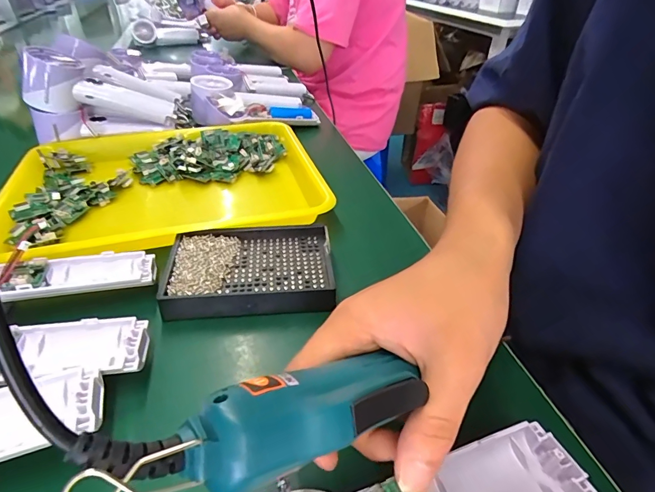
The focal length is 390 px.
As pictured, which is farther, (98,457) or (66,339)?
(66,339)

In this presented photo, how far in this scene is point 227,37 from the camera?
952 mm

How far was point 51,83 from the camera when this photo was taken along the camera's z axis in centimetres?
43.8

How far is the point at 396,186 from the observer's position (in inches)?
70.31

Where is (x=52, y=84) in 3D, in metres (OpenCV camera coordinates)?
(-0.320, -0.187, 0.441)

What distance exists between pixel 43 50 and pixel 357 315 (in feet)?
1.647

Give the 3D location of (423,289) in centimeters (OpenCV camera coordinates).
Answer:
(4.8, 2.2, 19.8)

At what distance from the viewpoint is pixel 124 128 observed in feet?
1.679

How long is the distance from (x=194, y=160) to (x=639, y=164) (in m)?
0.406

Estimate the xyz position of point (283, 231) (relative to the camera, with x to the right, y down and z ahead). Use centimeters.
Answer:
(-4.2, -1.4, 36.7)

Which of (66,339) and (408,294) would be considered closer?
(408,294)

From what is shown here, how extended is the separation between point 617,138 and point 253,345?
0.863ft

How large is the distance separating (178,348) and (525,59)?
13.06 inches

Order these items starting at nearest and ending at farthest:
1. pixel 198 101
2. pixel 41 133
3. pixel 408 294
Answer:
pixel 408 294, pixel 41 133, pixel 198 101

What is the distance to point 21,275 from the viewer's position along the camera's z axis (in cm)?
28.6

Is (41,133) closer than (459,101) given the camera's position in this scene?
Yes

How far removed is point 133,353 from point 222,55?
62.2 centimetres

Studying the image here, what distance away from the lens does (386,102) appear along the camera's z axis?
1032 millimetres

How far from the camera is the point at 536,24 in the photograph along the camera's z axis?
278 millimetres

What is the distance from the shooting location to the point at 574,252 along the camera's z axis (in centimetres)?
26.7

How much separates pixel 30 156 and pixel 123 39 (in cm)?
78.4

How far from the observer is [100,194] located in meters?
0.413

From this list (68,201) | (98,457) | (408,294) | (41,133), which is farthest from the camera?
(41,133)
